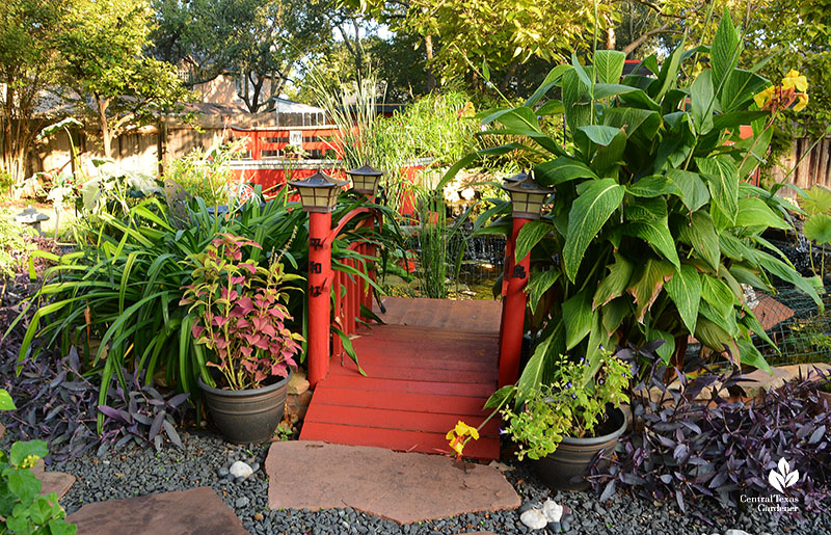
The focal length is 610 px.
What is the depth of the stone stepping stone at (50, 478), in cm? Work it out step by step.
Edges: (31, 469), (69, 489)
True size ≈ 14.7 cm
Apparent size = sqrt((69 - 31)^2 + (489 - 469)^2) = 43 px
Depth = focal length * true size / apparent size = 610 * 14.7 / 43 = 208.5 cm
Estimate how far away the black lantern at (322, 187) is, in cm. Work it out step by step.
Edges: (289, 183), (348, 183)
True size ≈ 22.9 cm
Apparent size = 348 - 289 = 59 px
Depth = focal length * true size / apparent size = 610 * 22.9 / 59 = 236.8 cm
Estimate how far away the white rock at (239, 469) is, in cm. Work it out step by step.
Edges: (228, 470), (253, 470)
True size ≈ 8.6 cm
Apparent size = 253 - 228 = 25 px
Depth = focal length * true size / apparent size = 610 * 8.6 / 25 = 209.8 cm
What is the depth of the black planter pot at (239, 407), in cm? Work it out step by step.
Edges: (198, 384), (289, 384)
True size ≈ 34.0 cm
Apparent size = 289 - 198 = 91 px
Depth = focal length * true size / apparent size = 610 * 34.0 / 91 = 227.9 cm
